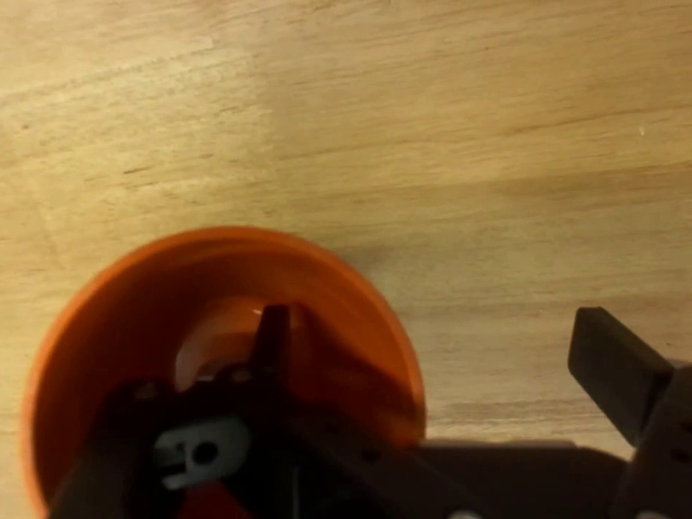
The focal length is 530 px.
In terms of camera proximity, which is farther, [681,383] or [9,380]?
[9,380]

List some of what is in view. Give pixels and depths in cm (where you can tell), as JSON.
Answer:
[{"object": "wooden table", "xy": [515, 143], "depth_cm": 18.5}, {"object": "orange cup", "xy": [212, 309]}]

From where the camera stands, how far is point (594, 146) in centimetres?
18.2

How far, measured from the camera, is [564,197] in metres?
0.190

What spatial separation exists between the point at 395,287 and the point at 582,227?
0.072 metres

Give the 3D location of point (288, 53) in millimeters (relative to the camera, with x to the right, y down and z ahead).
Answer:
(-20, -72, 185)

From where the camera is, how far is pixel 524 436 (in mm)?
232

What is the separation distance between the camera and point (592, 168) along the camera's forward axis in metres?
0.185

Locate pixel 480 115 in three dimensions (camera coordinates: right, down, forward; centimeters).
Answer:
(4.6, -4.9, 18.4)

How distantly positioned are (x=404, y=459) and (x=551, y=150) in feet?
0.452

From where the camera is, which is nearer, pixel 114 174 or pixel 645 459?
pixel 645 459

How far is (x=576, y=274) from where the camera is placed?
0.200 meters

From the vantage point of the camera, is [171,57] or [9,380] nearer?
[171,57]

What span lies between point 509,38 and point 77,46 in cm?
15.4

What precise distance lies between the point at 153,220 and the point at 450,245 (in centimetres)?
12.0

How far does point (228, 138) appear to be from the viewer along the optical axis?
0.199m

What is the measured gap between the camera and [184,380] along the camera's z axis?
20.6cm

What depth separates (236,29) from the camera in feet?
0.604
